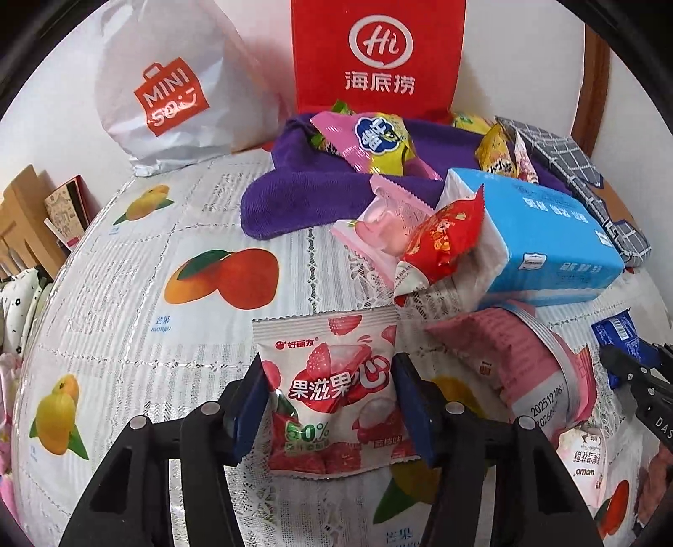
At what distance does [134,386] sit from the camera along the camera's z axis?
0.11 meters

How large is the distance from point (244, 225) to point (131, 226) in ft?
0.49

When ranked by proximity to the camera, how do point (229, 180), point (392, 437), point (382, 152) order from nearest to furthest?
point (392, 437) < point (382, 152) < point (229, 180)

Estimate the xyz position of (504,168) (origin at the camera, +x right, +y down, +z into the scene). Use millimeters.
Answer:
(207, -149, 232)

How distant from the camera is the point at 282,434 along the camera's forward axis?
0.304ft

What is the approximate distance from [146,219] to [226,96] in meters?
0.17

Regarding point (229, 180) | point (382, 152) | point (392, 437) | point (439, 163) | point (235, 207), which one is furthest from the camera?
point (439, 163)

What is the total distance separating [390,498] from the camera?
81 millimetres

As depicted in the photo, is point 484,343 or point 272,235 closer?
point 484,343

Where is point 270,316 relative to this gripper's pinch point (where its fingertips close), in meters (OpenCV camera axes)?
(-0.034, -0.021, 0.012)

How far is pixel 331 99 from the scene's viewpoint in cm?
28.1

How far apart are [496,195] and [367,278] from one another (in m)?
0.10

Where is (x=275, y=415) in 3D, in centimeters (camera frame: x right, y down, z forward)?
(-2.3, 5.0, 9.5)

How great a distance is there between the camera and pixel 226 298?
0.15 meters

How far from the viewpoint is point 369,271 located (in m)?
0.16

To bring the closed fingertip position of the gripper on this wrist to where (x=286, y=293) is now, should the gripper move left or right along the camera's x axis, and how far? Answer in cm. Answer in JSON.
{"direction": "left", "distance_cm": 2.7}

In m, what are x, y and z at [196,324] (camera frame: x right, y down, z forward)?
(-0.080, 0.019, 0.137)

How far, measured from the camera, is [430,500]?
78 mm

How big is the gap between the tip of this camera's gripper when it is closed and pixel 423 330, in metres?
0.05

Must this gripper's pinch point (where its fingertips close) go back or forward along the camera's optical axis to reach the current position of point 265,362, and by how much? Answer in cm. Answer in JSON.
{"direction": "back", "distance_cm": 3.1}

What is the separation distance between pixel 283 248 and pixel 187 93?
0.25 metres

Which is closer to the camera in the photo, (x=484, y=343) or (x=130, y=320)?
(x=484, y=343)

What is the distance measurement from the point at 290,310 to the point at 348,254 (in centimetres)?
5.7

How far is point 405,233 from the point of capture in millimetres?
147

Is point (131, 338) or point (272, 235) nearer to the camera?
point (131, 338)

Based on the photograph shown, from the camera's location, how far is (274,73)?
0.895ft

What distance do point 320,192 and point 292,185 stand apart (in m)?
0.02
